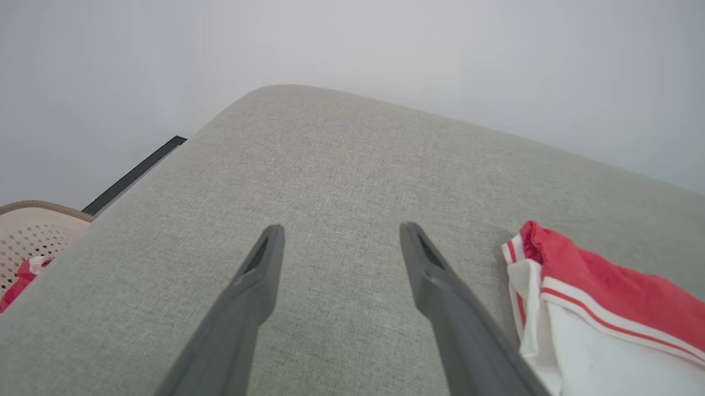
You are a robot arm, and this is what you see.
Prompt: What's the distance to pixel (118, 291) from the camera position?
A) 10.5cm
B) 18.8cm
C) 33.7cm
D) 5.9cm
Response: B)

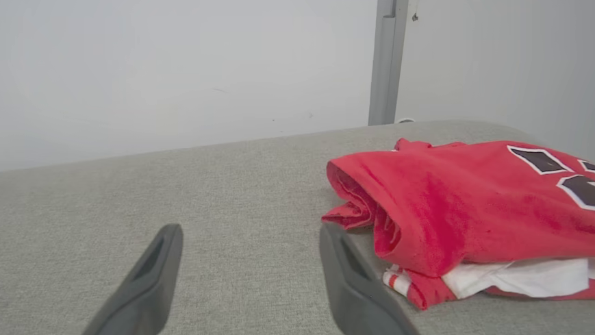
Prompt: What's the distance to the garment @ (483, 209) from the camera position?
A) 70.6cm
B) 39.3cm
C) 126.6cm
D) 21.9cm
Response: D)

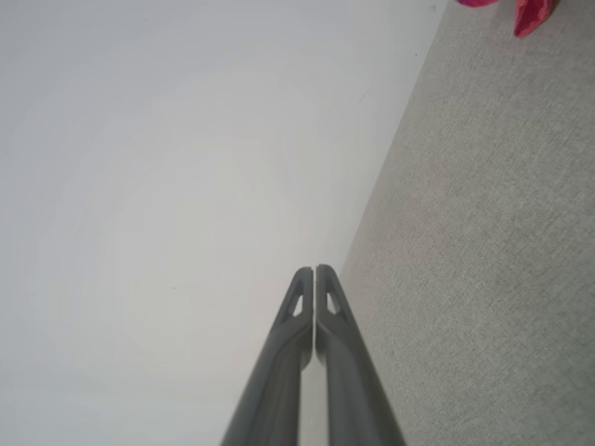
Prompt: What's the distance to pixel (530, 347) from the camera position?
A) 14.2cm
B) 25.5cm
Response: A)

